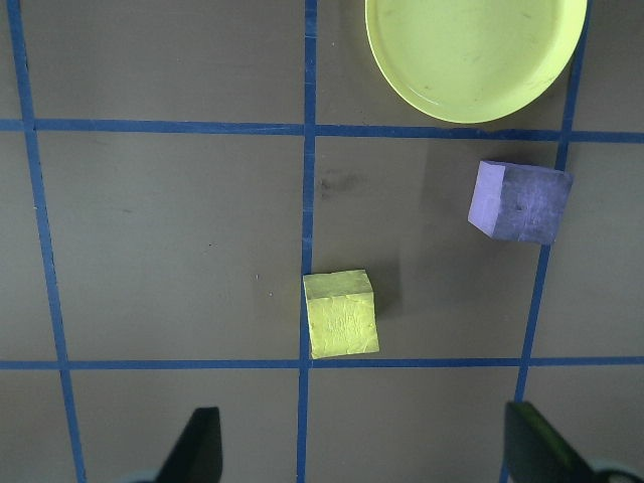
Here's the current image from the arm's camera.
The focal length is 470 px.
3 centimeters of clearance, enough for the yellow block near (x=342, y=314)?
no
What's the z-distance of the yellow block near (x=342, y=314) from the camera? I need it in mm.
406 millimeters
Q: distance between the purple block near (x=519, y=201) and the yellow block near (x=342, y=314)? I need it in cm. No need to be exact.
18 centimeters
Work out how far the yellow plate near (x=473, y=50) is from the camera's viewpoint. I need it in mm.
400 millimeters
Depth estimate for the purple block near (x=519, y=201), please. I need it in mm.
385 millimeters
